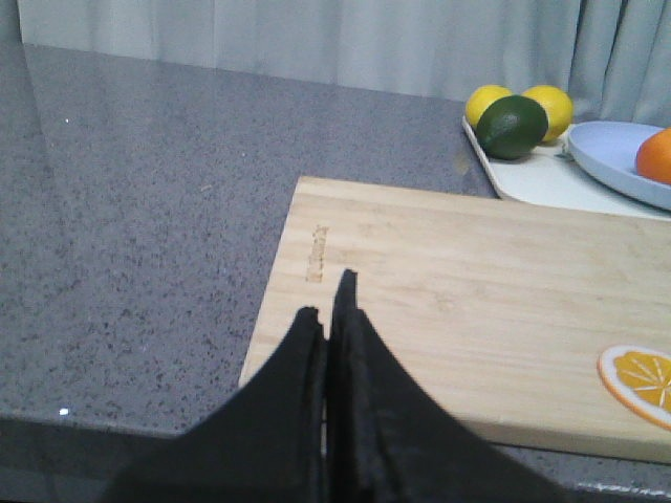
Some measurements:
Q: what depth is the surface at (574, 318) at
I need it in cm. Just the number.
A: 30.7
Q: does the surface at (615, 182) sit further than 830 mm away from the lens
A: No.
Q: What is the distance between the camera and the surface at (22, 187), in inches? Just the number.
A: 16.0
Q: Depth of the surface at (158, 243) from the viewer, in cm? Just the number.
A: 35.7
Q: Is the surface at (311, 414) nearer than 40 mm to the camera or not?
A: No.
